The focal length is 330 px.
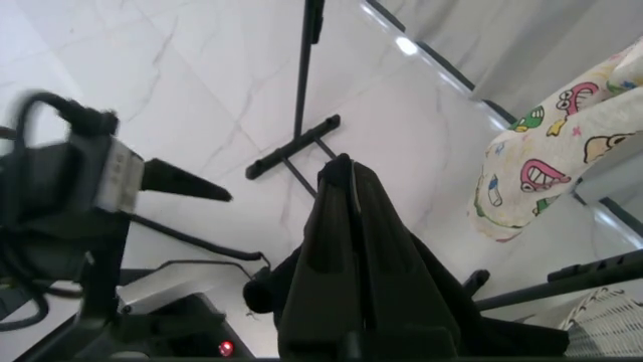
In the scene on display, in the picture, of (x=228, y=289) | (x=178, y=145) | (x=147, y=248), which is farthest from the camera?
(x=178, y=145)

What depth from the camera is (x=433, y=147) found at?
1244mm

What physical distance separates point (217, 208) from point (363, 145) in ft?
1.834

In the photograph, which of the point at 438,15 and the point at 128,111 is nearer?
the point at 128,111

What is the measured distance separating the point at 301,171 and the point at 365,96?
0.442 meters

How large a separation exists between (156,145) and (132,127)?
4.35 inches

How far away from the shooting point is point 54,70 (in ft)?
3.720

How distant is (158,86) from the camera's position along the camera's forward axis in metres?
1.173

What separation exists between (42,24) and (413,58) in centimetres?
147.4

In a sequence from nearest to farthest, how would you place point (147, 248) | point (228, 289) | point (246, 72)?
1. point (228, 289)
2. point (147, 248)
3. point (246, 72)

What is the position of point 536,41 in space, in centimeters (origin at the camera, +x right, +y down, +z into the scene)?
(75.9, -48.8, 112.9)

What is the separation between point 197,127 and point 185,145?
3.22 inches

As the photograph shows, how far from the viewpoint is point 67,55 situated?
1.169m

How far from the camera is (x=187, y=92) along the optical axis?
118.5cm

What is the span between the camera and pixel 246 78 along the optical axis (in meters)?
1.257

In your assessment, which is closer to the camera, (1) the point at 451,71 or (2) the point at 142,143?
(2) the point at 142,143

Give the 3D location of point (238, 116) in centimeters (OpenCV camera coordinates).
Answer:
(-29.0, -23.5, 117.4)

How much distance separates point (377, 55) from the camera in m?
1.423

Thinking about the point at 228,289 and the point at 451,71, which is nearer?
the point at 228,289

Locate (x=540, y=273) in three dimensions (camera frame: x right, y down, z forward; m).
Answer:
(0.740, 0.307, 1.080)

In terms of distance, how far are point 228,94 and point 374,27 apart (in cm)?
76.3

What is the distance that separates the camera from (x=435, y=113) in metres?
1.321

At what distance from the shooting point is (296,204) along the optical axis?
1.059 metres
